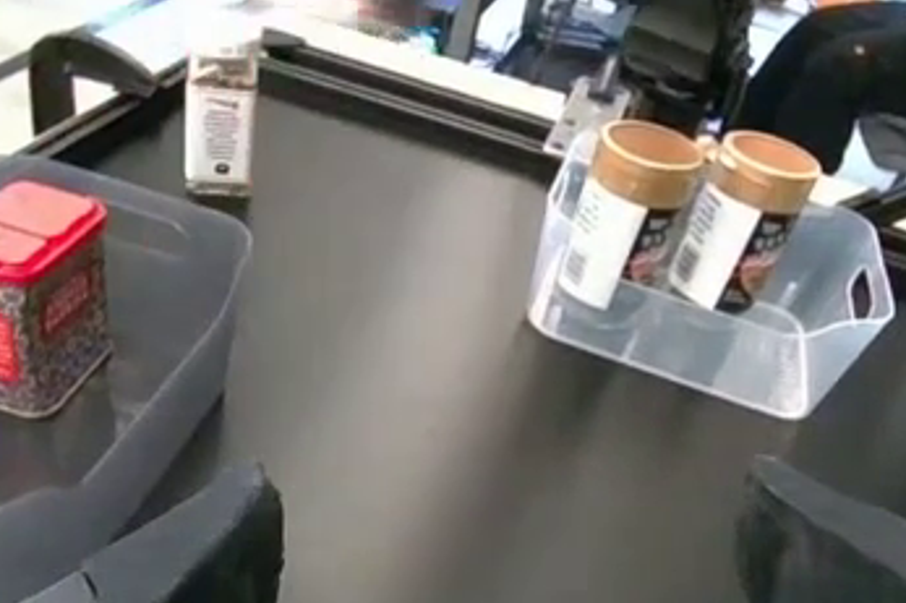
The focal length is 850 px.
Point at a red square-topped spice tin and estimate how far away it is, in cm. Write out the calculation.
Position in the image: (16, 249)
Opposite edges: (16, 183), (25, 416)
Size in the image = √((25 − 16)² + (416 − 183)²) = 233 px
Actual size ≈ 10.2 cm
Depth = focal length × actual size / size in the image = 850 × 10.2 / 233 = 37.2 cm
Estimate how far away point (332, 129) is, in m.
0.695
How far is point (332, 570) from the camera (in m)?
0.360
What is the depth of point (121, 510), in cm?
34.1
